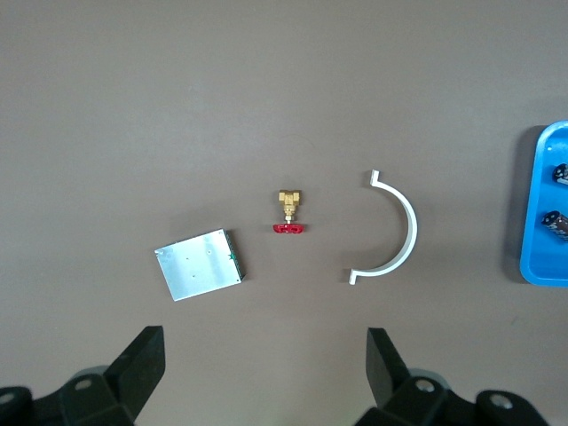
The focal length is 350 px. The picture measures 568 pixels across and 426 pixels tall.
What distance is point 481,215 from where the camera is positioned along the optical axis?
0.581m

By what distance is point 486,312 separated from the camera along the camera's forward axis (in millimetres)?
605

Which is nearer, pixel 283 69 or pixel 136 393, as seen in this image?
pixel 136 393

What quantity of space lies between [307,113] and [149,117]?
0.275 m

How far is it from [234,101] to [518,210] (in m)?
0.514

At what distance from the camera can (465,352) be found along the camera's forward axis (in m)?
0.619

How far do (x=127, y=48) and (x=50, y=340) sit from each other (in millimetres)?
578

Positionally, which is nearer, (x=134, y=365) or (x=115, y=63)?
(x=134, y=365)

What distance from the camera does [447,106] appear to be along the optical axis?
55.8 cm

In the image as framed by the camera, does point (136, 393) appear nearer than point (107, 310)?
Yes

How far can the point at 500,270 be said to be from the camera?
59.2cm

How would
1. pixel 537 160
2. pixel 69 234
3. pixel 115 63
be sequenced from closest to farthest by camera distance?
1. pixel 537 160
2. pixel 115 63
3. pixel 69 234

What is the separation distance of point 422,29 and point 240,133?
1.107 ft

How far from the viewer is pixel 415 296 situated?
0.611 m

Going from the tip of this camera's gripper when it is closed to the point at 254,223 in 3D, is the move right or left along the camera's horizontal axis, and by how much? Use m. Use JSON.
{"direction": "left", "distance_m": 0.048}

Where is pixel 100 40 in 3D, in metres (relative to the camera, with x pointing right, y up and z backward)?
(-0.319, 0.302, -0.584)

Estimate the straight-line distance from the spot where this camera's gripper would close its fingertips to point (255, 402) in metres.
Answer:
0.588

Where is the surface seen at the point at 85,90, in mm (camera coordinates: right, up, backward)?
(-353, 223, -599)

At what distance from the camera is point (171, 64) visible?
58.1cm

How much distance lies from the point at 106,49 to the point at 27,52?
0.143 metres

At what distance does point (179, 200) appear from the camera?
617 mm

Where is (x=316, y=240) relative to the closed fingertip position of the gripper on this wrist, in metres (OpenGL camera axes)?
(0.063, 0.019, -0.446)

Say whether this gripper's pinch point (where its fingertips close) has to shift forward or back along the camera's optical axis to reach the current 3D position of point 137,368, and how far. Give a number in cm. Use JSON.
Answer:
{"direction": "back", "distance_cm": 4.1}

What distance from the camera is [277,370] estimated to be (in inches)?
25.71

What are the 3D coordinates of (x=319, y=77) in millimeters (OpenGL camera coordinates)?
(53, 230, -567)

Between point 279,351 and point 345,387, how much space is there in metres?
0.143

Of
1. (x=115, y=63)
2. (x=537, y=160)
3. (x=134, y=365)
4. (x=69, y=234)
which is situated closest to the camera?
(x=134, y=365)
